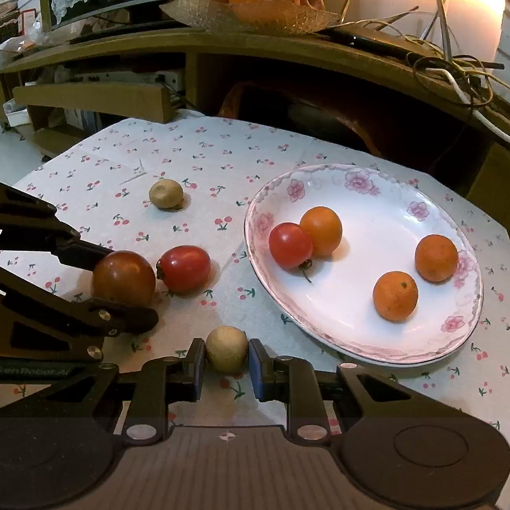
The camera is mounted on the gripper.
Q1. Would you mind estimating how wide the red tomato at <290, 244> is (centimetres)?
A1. 2.7 cm

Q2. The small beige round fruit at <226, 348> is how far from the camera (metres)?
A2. 0.130 m

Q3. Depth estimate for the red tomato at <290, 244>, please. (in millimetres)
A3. 175 mm

